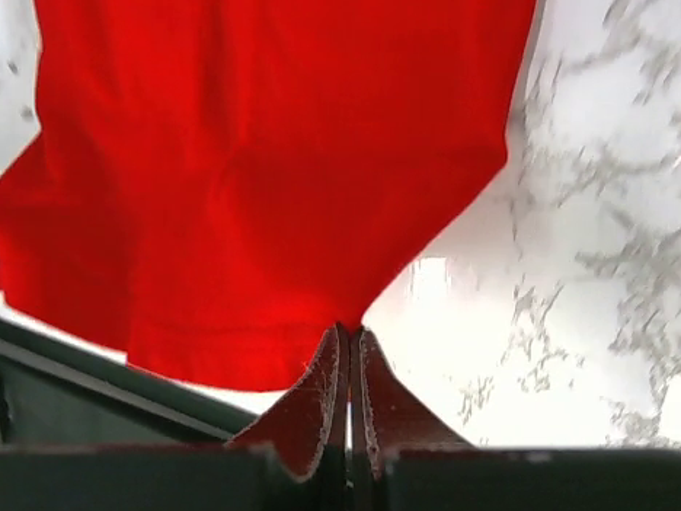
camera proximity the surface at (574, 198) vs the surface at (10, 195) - the surface at (574, 198)
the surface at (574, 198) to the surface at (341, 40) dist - 10 centimetres
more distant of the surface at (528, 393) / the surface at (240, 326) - the surface at (240, 326)
